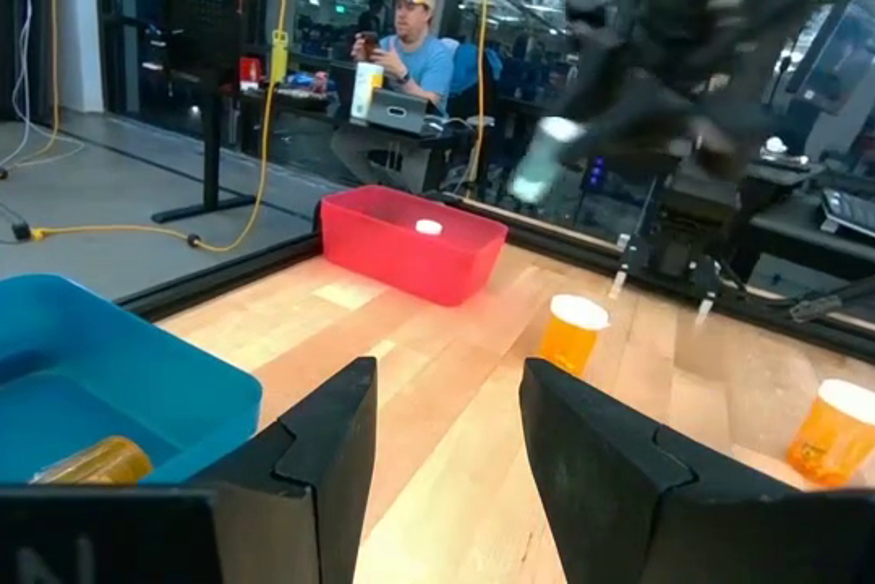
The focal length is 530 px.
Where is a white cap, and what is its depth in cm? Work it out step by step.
Position in the image: (576, 309)
Opposite edges: (551, 302), (608, 321)
Apparent span = sqrt((608 - 551)**2 + (321 - 302)**2) = 60 px
Real span ~ 4.7 cm
Depth = focal length * real span / apparent span = 530 * 4.7 / 60 = 41.5 cm
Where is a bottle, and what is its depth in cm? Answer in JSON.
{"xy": [114, 463], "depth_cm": 22.9}
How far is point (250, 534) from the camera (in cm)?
4.5
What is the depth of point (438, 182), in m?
2.648
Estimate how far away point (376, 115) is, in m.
2.196
